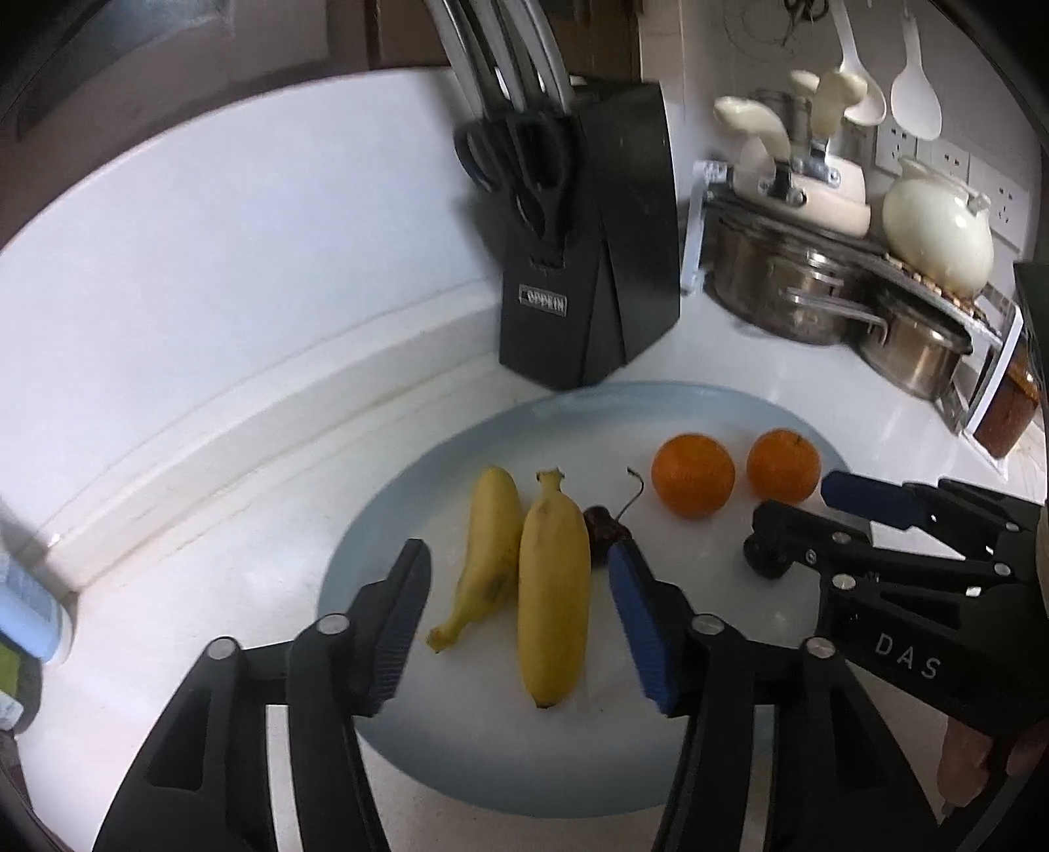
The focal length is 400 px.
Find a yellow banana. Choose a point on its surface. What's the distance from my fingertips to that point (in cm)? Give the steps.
Where the fingertips would meet: pixel (518, 549), depth ≈ 13.1 cm
Yellow banana: pixel (555, 545), depth ≈ 16.3 cm
Ahead = object depth - fingertip depth = 16.3 - 13.1 = 3.2 cm
Right of the fingertips ≈ 1.5 cm
Down from the fingertips ≈ 0.7 cm
Straight-line distance = √(ahead² + right² + down²) = √(3.2² + 1.5² + 0.7²) = 3.6 cm
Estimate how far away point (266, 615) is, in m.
0.174
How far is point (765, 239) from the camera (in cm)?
32.5
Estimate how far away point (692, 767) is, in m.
0.041
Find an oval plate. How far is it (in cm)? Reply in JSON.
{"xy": [464, 729], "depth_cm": 13.1}
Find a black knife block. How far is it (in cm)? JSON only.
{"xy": [581, 318], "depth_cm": 25.6}
